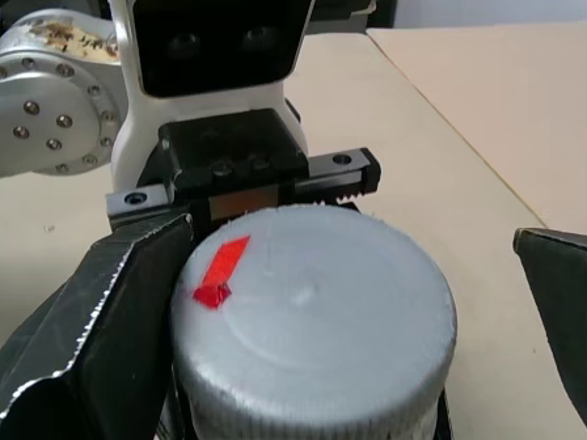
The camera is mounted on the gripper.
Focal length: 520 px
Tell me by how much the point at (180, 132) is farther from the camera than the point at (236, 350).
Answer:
Approx. 6.2 cm.
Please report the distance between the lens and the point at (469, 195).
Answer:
Approx. 40.5 cm.
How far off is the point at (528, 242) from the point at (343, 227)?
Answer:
Approx. 3.5 cm.
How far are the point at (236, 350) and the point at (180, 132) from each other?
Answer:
Approx. 7.9 cm.
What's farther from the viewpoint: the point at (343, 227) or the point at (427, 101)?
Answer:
The point at (427, 101).
